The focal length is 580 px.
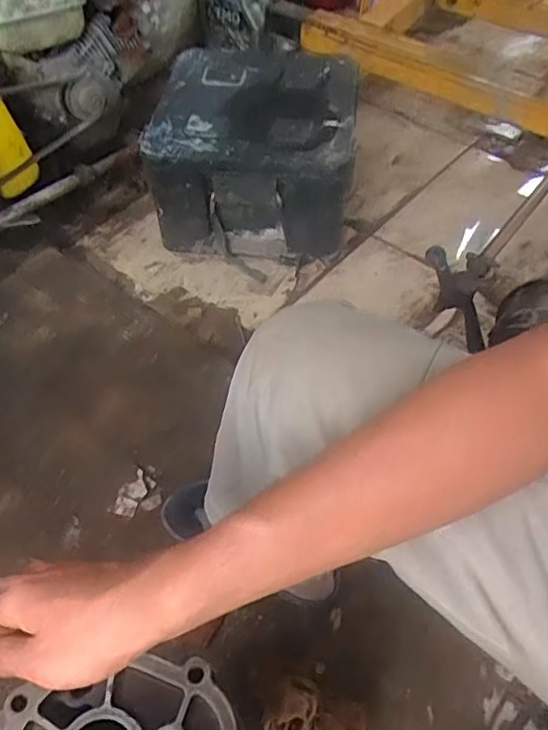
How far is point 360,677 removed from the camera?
696 mm

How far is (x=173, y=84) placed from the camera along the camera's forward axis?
1.08m

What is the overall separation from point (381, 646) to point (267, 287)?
65.0cm

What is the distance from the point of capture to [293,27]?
1.26 m

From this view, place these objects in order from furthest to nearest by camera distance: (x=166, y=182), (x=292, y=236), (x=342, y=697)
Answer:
(x=292, y=236) → (x=166, y=182) → (x=342, y=697)

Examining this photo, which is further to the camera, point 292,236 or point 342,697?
point 292,236

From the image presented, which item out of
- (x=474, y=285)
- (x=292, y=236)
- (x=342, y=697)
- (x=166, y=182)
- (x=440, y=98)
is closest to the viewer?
(x=342, y=697)

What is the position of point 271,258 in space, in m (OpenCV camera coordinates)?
(-0.006, -0.207, 1.132)

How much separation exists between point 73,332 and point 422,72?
86.6 cm

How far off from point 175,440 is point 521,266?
2.481 ft

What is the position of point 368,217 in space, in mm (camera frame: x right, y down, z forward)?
(202, -314, 1236)

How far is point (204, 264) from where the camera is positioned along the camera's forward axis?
3.682 feet

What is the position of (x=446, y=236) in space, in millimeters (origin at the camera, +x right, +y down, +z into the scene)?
(387, -289, 1305)

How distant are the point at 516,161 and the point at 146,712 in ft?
4.38

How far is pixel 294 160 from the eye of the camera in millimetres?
943

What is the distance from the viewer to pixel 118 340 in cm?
98.8

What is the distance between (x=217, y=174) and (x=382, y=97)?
2.024 ft

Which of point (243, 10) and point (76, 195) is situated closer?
point (76, 195)

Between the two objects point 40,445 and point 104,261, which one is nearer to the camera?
point 40,445

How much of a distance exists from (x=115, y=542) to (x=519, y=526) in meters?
0.61

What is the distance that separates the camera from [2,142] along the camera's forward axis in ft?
3.20

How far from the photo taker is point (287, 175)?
96.7 cm

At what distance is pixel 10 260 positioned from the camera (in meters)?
1.08
